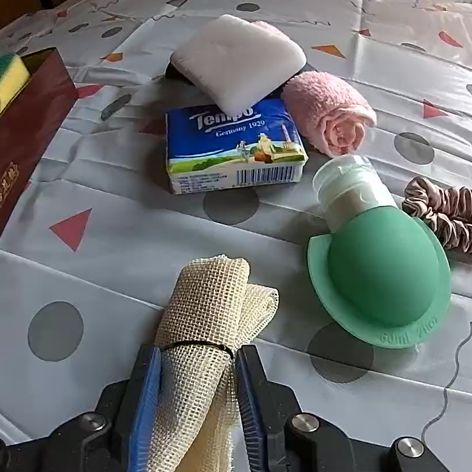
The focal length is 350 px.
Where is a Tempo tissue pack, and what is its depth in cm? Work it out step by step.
Location: (232, 148)
Edge pixels: (165, 151), (300, 137)
Size in the image = sqrt((300 - 165)^2 + (151 - 137)^2) = 136 px
True size: about 7.3 cm
Depth = focal length * true size / size in the image = 350 * 7.3 / 136 = 18.8 cm
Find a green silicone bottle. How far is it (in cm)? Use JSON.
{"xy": [375, 263], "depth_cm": 13.0}
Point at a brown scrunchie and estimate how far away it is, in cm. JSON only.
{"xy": [467, 223], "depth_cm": 15.5}
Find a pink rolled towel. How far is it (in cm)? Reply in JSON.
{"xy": [330, 114], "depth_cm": 17.7}
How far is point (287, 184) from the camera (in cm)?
19.3
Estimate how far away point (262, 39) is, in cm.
18.1
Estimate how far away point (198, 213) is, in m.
0.190
